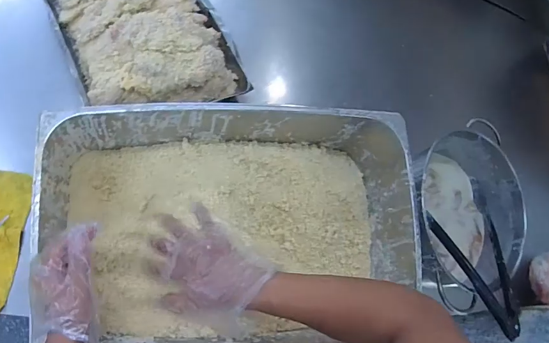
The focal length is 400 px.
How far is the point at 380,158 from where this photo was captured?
0.623 metres

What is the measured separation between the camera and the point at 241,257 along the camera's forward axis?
0.481 m

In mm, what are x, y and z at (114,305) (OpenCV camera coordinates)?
(-217, 189, 495)

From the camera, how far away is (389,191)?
61.1 centimetres

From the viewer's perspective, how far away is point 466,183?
718 millimetres

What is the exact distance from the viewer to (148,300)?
50.1 cm

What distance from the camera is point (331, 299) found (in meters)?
0.411

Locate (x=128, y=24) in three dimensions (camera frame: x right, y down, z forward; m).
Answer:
(-0.212, -0.237, 0.557)

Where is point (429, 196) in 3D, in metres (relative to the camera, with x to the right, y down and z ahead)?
(0.292, 0.036, 0.689)

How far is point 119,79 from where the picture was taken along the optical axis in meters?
0.553

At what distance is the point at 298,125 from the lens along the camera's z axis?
586 millimetres

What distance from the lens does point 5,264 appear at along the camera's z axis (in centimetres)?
50.3
